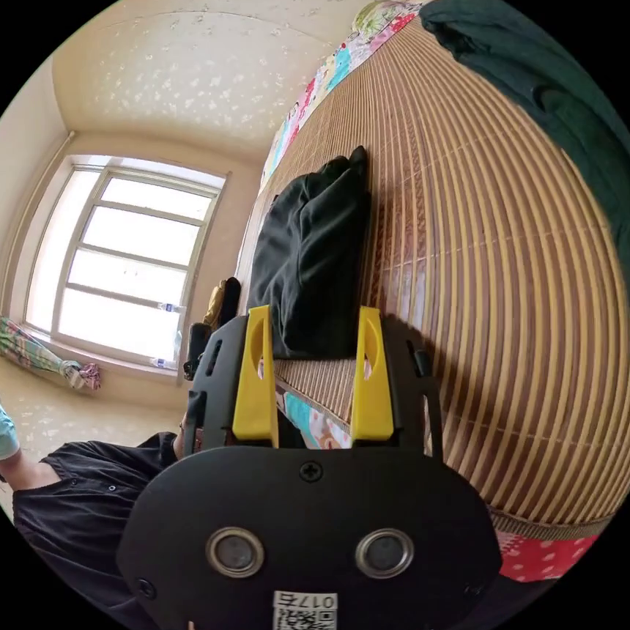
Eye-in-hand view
**Question:** How far off is pixel (442,295) from whoever took this picture in feet?
**Answer:** 0.4 feet

**Question:** Give me the range from the camera to pixel (344,138). Use feet.
**Answer:** 1.0 feet

**Question:** How far does pixel (212,172) lie from the point of view of this shot in feet?
**Answer:** 5.3 feet

**Question:** pixel (148,349) further from lens than pixel (324,128)
Reply YES or NO.
**Answer:** YES

**Question:** How far from the camera would you say pixel (206,271) is in feet?
**Answer:** 5.5 feet

**Question:** Report the depth value at pixel (159,258). Use feet.
**Answer:** 5.4 feet

**Question:** Estimate the distance that separates pixel (206,271) and pixel (212,172). Use feet.
**Answer:** 3.4 feet

